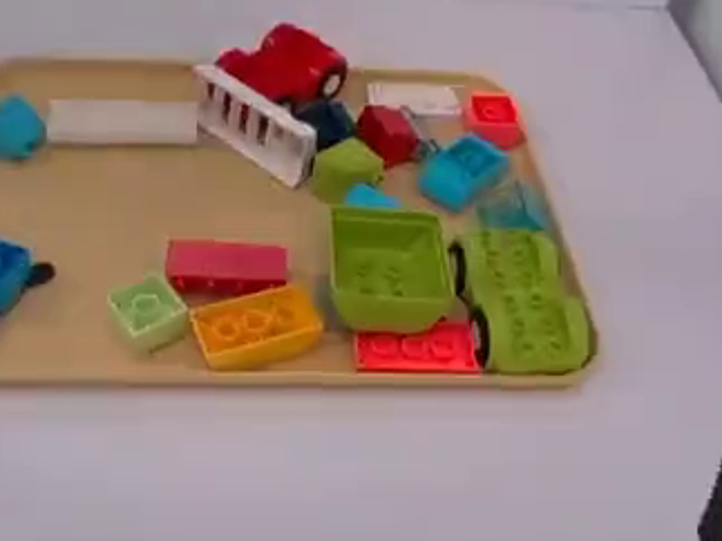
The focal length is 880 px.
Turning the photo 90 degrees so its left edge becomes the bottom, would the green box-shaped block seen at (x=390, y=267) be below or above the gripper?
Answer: Above
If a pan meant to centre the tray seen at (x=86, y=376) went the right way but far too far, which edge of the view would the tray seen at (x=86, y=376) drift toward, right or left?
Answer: Right
